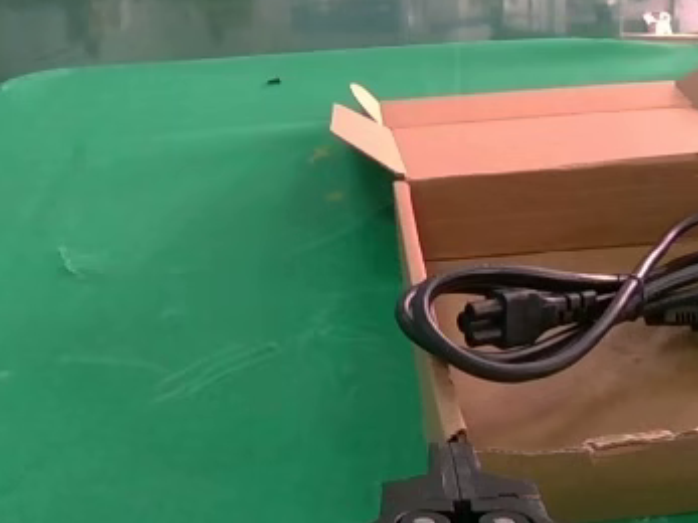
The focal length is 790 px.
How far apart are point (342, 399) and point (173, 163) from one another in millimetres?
281

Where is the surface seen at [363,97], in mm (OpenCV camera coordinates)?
(11, -125, 592)

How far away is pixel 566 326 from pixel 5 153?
47.4 centimetres

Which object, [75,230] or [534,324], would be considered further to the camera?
[75,230]

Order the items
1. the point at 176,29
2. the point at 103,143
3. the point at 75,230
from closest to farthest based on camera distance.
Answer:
1. the point at 75,230
2. the point at 103,143
3. the point at 176,29

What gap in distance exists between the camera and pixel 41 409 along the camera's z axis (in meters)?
0.387

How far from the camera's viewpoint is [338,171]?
561mm

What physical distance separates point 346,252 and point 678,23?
8.543ft

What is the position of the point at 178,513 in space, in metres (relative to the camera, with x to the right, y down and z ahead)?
(-0.066, 0.098, 0.326)

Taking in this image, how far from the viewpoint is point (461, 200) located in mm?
434

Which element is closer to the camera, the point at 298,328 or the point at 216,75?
the point at 298,328

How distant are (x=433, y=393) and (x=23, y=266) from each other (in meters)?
0.307

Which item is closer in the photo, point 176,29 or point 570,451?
point 570,451

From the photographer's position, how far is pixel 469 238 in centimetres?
44.7

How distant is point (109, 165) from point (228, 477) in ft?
1.076

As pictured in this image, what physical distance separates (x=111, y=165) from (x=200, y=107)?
0.107 metres

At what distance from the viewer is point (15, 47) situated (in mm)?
3025

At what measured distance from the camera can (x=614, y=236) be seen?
1.466 feet

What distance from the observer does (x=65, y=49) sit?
9.691 ft

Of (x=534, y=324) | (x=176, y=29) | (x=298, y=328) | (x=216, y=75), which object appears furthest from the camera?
(x=176, y=29)

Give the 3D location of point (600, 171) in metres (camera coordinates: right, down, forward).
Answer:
(0.139, -0.049, 0.425)

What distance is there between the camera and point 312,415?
0.369 metres

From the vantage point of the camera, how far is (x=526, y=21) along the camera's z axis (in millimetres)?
2764
